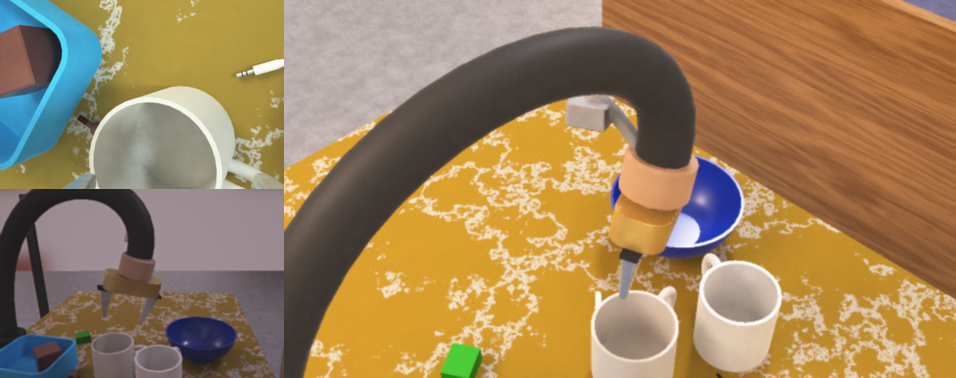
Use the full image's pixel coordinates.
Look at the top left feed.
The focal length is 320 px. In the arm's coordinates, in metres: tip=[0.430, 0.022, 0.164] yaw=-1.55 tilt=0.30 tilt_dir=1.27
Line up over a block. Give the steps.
Block: at (27, 59)
Going straight down, the gripper lands at: (213, 128)
Offset right in the picture ≈ -0.139 m
Offset up in the picture ≈ 0.058 m
Picture right, in the arm's axes = (cos(yaw), sin(yaw)) = (cos(-1.55), sin(-1.55)) = (0.021, -1.000)
Picture up, in the arm's axes = (-sin(yaw), cos(yaw)) = (1.000, 0.021)
Move = offset right × picture right + offset up × picture up = -0.139 × (0.021, -1.000) + 0.058 × (1.000, 0.021) = (0.055, 0.140) m
Target = tip + move = (0.430, 0.022) + (0.055, 0.140) = (0.485, 0.162) m
Distance to move = √(0.055² + 0.140²) = 0.150 m
Lined up to begin with (within 0.02 m)? 0.150 ≥ 0.02, so no
